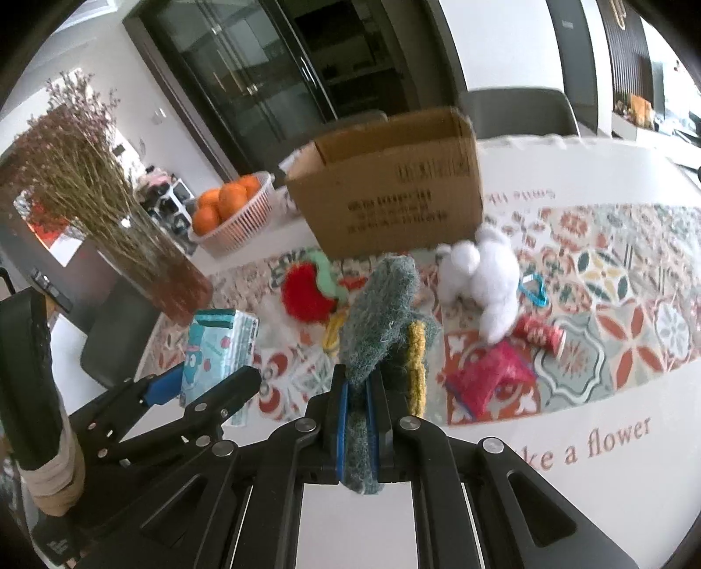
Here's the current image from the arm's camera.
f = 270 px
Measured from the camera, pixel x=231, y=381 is 130 mm away.
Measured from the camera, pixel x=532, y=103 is 452 mm away.
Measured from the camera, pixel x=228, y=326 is 144 mm away.
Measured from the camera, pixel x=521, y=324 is 236 mm away.
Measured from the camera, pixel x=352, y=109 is 2630 mm away.
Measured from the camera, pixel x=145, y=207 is 1396 mm away.
